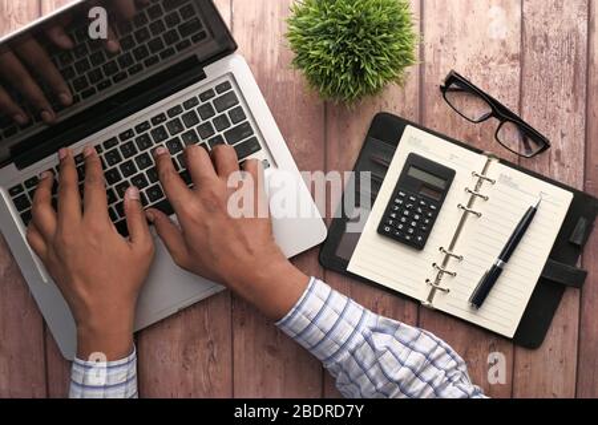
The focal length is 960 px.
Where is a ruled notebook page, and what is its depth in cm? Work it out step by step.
Pixel: (493, 243)
Endpoints: (475, 322), (534, 178)
Span in the image = √((534 − 475)² + (322 − 178)²) = 156 px
Physical span ≈ 17.1 cm
Distance = focal length × physical span / span in the image = 960 × 17.1 / 156 = 105.2 cm
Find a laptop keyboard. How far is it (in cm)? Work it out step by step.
Pixel: (152, 134)
Endpoints: (21, 214), (245, 110)
Span in the image = √((245 − 21)² + (214 − 110)²) = 247 px
Physical span ≈ 25.9 cm
Distance = focal length × physical span / span in the image = 960 × 25.9 / 247 = 100.7 cm
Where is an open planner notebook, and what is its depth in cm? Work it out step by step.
Pixel: (465, 235)
Endpoints: (356, 249), (561, 225)
Span in the image = √((561 − 356)² + (249 − 225)²) = 206 px
Physical span ≈ 22.6 cm
Distance = focal length × physical span / span in the image = 960 × 22.6 / 206 = 105.3 cm
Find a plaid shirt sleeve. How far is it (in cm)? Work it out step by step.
Pixel: (374, 351)
Endpoints: (289, 314), (483, 396)
Span in the image = √((483 − 289)² + (396 − 314)²) = 211 px
Physical span ≈ 22.4 cm
Distance = focal length × physical span / span in the image = 960 × 22.4 / 211 = 101.9 cm
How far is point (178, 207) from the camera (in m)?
0.992
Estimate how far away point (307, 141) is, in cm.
105.7
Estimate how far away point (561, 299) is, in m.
1.060
